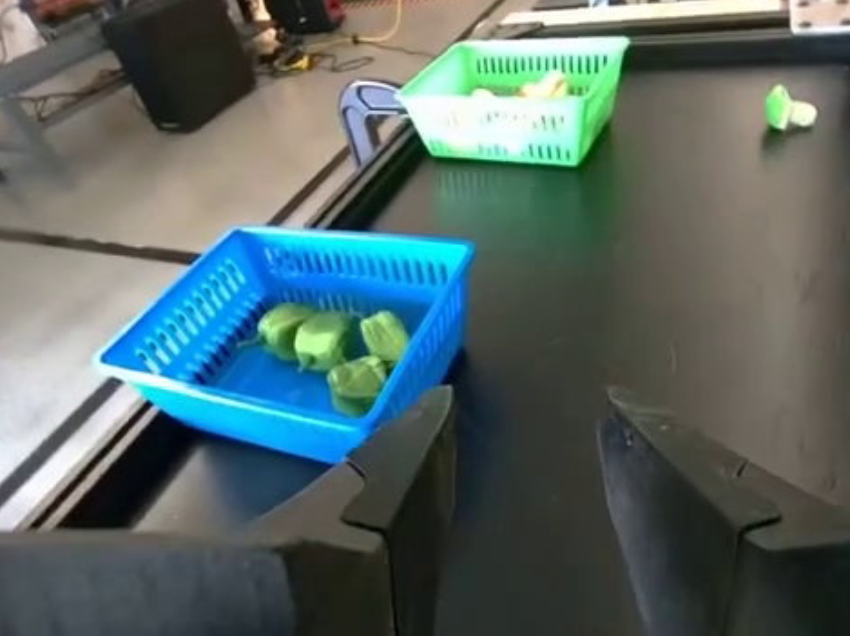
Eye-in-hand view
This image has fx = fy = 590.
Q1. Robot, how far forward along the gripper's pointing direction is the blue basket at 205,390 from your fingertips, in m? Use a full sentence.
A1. Moving straight along its axis, the tool tip reaches the level of the blue basket at 205,390 after 0.116 metres.

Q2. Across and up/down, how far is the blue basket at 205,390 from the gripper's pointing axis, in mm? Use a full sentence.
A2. The sideways and vertical offset from the gripper's axis to the blue basket at 205,390 is 122 millimetres left and 55 millimetres down.

